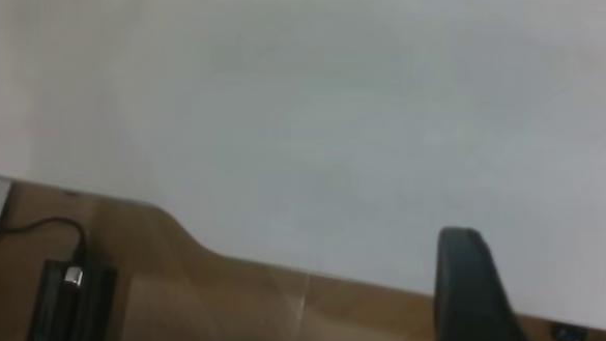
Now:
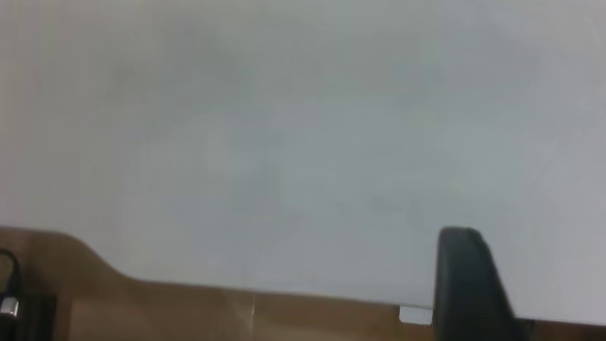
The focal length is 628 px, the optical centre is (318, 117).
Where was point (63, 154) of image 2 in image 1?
[156, 131]
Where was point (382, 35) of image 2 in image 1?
[469, 35]
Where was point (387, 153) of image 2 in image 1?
[468, 153]
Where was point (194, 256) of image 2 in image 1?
[273, 236]
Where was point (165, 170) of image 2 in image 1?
[250, 152]
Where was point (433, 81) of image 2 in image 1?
[518, 84]
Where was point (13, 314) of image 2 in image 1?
[77, 283]
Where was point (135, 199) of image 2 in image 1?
[220, 178]
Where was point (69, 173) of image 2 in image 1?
[161, 149]
